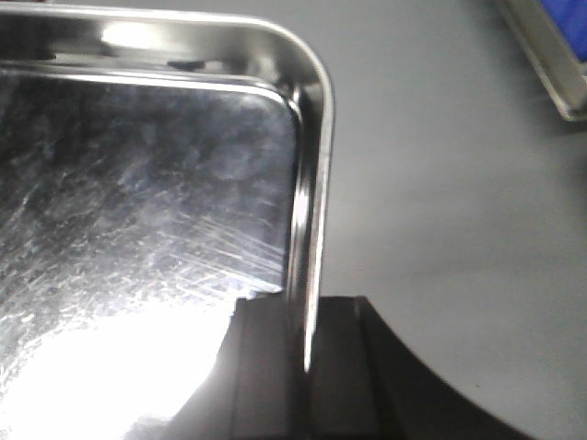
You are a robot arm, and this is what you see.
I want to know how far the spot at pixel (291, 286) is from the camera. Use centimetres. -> 15.0
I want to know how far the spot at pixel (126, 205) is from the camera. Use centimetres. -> 17.4
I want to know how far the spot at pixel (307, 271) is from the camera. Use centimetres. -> 12.9
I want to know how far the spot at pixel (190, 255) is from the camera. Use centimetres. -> 16.7
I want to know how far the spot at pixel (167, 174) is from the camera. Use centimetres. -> 17.7
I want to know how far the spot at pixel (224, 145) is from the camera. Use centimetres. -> 17.9
